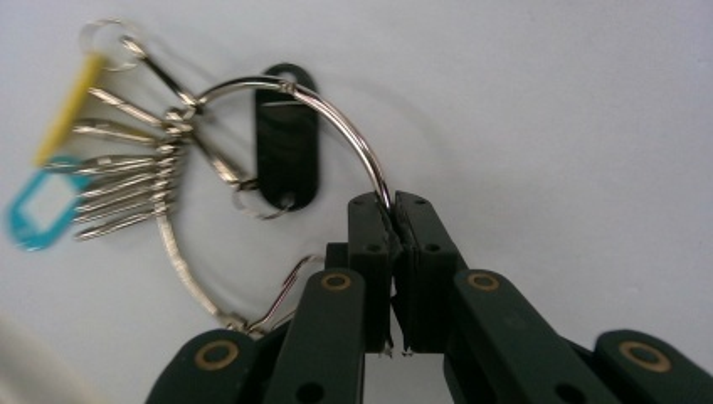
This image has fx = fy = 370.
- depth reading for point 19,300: 157 mm
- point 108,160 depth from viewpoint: 131 mm
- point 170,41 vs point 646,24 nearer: Point 646,24
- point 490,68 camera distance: 109 mm
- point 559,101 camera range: 108 mm
